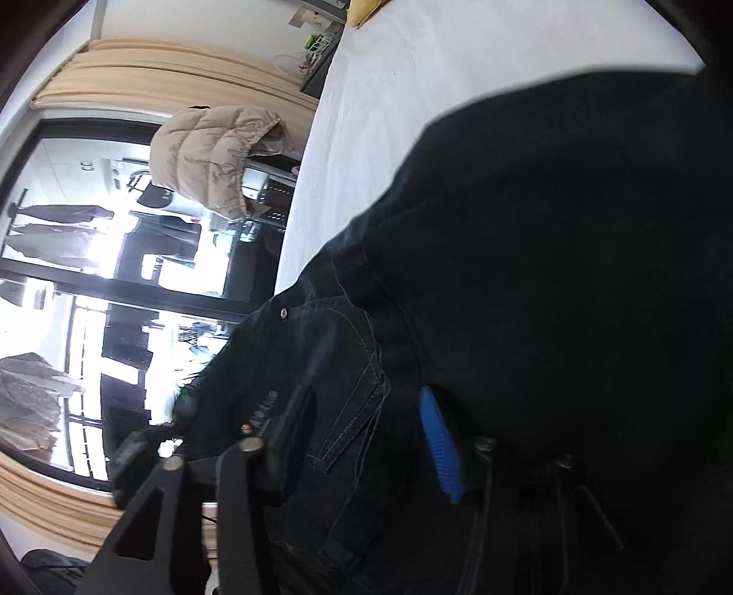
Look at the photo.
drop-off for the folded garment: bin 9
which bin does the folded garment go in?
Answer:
Bin 9
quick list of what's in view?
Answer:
A dark garment with stitched seams, a white-covered surface, a beige jacket, hanging clothes behind or in dark-framed glass, and gripper fingers with blue on them.
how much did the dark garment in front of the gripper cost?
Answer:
Can't tell its price from the photo.
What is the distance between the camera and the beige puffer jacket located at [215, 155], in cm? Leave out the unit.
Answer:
88.2
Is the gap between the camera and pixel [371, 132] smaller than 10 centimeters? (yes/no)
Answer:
No.
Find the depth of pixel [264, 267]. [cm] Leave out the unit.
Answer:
153.3
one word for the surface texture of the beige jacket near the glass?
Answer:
Quilted
